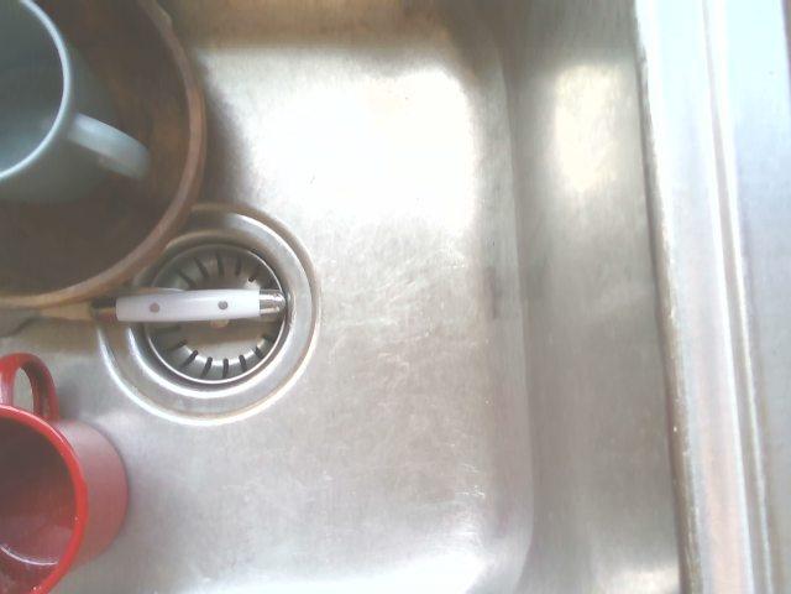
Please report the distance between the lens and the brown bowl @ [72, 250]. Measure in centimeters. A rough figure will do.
40 cm

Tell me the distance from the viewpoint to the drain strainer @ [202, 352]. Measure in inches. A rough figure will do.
16 in

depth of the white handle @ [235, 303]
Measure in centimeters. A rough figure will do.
40 cm

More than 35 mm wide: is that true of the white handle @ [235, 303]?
no

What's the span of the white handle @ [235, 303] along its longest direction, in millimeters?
73 mm

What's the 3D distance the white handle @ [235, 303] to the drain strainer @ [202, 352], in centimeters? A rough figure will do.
4 cm

